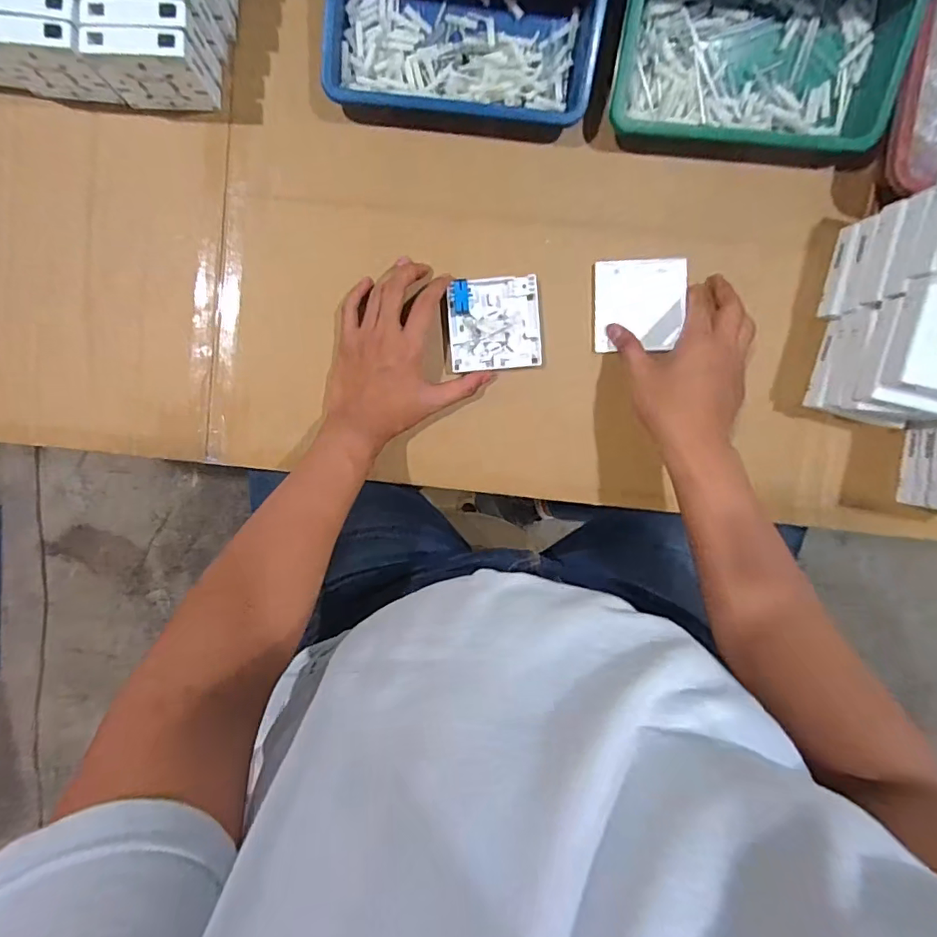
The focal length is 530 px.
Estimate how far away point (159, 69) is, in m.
0.457
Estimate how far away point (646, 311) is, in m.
0.508
